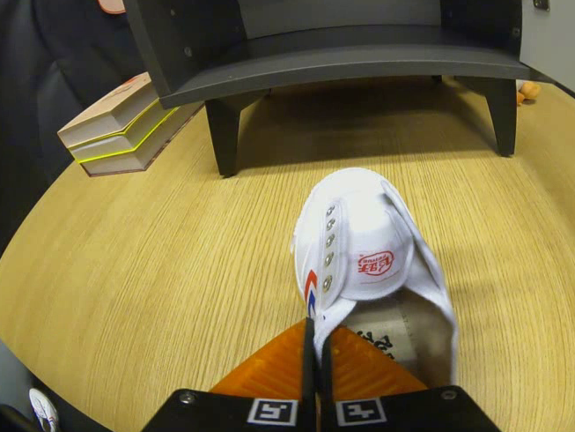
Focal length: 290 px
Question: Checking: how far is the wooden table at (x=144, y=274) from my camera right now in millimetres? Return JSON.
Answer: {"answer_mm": 252}

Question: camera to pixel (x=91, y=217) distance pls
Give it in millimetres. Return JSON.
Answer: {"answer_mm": 360}

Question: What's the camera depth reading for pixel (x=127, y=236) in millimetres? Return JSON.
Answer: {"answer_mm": 301}

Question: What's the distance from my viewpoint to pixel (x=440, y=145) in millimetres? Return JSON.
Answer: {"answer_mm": 281}

